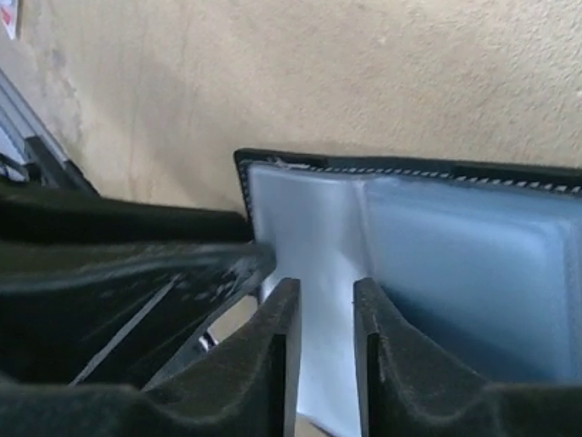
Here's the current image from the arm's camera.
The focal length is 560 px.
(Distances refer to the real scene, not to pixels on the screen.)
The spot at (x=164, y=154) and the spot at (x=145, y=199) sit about 5.0 centimeters from each other.
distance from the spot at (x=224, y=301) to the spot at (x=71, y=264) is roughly 5.3 centimeters
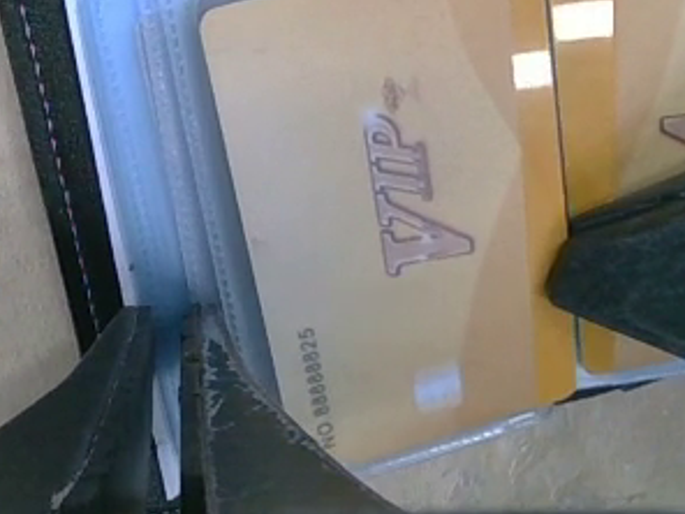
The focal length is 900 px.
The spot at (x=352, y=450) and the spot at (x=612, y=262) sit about 5.4 centimeters from each other.
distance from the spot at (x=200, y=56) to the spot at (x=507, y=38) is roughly 4.9 centimeters
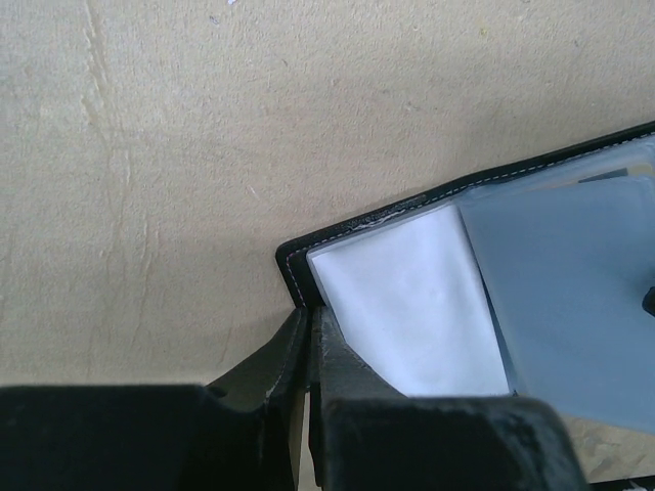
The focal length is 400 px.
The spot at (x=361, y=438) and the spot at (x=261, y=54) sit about 12.3 centimeters from each other.
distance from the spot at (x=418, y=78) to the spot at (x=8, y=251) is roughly 14.8 centimeters
